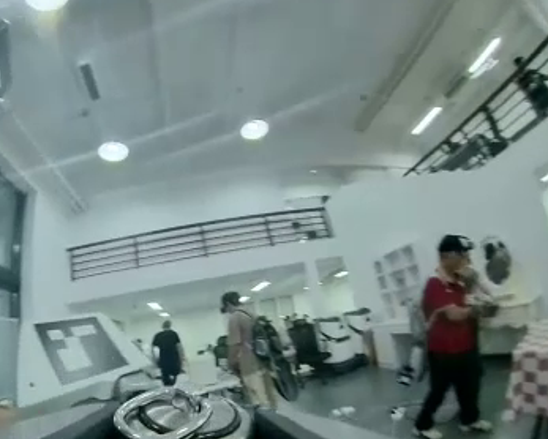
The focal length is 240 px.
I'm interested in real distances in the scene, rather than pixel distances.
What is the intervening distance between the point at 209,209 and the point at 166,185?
1.42 metres

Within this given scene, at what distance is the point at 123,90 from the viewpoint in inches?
166.68

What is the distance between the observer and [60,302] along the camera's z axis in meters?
3.74

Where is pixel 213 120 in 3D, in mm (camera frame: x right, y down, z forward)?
(-1352, -2503, 5941)

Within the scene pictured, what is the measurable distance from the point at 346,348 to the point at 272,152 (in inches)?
221.24

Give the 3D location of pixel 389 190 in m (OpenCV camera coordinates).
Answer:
(2.221, -0.613, 4.882)

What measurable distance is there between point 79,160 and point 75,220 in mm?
1653

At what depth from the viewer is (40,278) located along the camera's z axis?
330.8cm

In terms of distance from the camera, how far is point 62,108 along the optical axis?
3.63 meters

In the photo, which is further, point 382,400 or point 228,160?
point 228,160

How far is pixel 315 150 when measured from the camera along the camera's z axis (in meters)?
8.06

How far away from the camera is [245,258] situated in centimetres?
573.9

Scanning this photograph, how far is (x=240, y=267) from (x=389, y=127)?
7.13 metres

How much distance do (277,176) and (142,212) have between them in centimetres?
408.5

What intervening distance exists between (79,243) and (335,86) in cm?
784.2

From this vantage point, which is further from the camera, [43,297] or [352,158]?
[352,158]

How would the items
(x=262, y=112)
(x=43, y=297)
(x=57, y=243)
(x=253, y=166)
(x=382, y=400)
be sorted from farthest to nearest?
(x=253, y=166) → (x=262, y=112) → (x=57, y=243) → (x=43, y=297) → (x=382, y=400)

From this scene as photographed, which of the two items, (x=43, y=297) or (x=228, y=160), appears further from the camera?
(x=228, y=160)

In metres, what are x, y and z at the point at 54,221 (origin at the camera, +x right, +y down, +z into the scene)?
(-5.238, -0.289, 4.332)

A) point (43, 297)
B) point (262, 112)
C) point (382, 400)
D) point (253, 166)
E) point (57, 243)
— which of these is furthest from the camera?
point (253, 166)

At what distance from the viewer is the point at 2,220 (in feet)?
10.17

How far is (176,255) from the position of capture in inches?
211.71

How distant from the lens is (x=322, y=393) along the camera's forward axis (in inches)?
131.18
